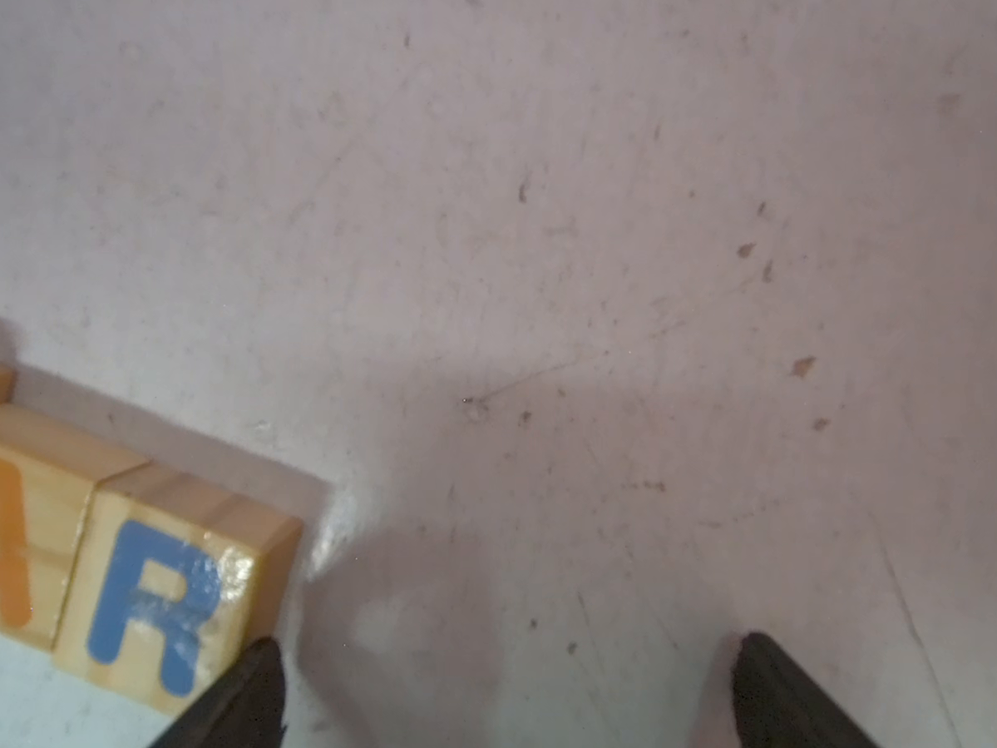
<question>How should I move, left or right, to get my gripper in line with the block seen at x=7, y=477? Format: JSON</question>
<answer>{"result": "left"}</answer>
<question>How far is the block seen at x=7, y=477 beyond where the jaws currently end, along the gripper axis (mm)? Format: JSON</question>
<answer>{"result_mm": 11}</answer>
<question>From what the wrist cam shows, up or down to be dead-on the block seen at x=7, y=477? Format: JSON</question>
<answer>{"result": "up"}</answer>
